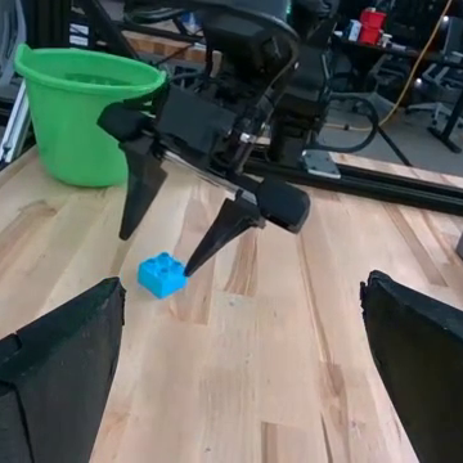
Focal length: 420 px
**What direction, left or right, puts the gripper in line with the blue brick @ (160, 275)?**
left

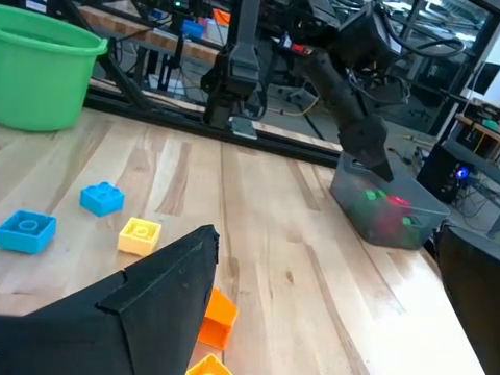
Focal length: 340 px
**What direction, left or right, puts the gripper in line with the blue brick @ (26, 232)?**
left

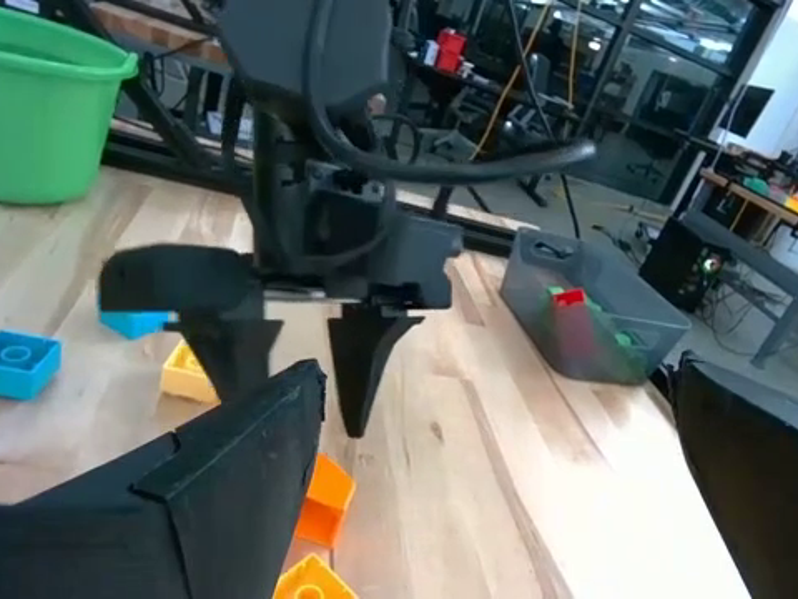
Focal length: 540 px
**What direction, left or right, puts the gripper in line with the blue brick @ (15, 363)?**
left

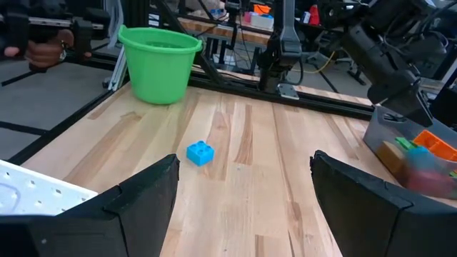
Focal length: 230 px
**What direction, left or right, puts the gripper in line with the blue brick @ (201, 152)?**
left

